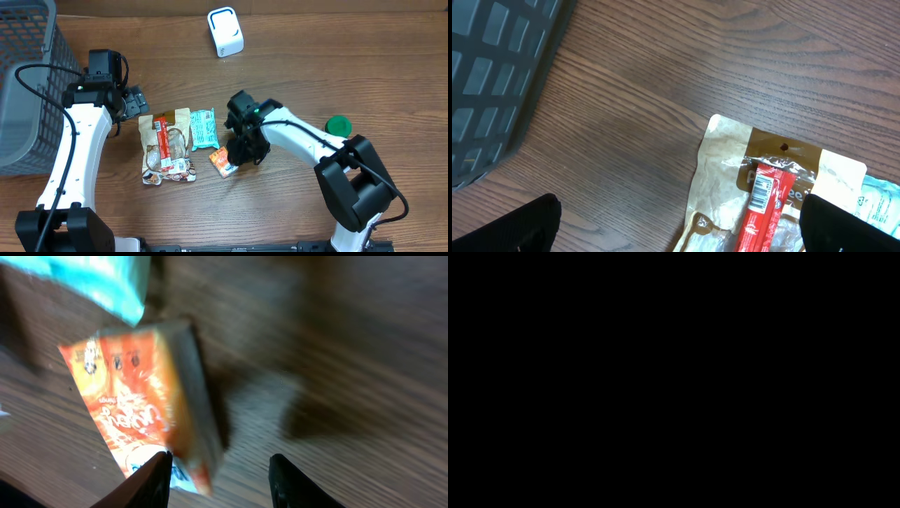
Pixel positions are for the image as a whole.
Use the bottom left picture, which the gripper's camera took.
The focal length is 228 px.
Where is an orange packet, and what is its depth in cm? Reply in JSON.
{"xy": [133, 396], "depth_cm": 8.6}
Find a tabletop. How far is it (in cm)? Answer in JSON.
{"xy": [336, 339], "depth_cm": 7.9}
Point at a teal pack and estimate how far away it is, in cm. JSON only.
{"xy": [98, 276], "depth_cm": 7.3}
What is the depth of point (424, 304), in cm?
6.7
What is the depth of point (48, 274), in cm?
7.8
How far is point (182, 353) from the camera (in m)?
0.09
